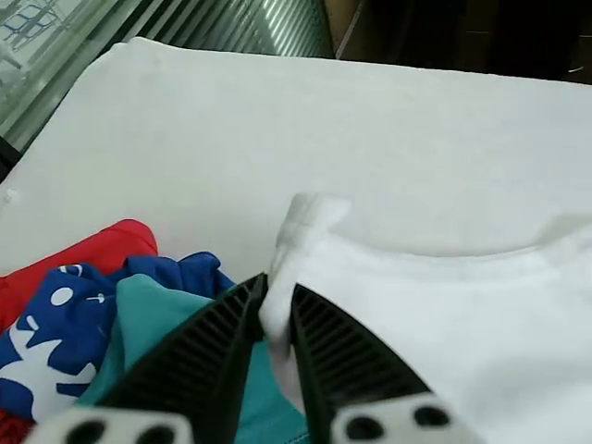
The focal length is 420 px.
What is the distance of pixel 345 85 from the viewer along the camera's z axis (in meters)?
0.382

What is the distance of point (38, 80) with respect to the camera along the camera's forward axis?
0.443m

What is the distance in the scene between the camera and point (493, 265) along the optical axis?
260 millimetres

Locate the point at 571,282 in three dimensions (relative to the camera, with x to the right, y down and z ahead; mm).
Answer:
(168, 37, 255)

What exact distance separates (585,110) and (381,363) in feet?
1.091

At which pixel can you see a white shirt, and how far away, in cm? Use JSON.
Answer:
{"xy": [462, 325], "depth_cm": 23.8}

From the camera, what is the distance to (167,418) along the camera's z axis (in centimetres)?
7.2

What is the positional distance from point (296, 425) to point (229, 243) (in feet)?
0.463

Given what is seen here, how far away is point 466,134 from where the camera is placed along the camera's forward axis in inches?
13.05

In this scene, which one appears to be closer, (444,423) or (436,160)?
(444,423)

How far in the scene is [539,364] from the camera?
0.224 m

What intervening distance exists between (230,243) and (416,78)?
220mm

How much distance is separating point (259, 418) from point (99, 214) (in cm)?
22.6

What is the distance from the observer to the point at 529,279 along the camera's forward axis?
0.256 meters

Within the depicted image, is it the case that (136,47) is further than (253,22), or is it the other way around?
(253,22)

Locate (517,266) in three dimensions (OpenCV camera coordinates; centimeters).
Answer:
(13.8, 2.8, 26.1)

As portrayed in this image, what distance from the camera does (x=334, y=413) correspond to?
0.078 meters

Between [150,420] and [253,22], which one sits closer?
[150,420]
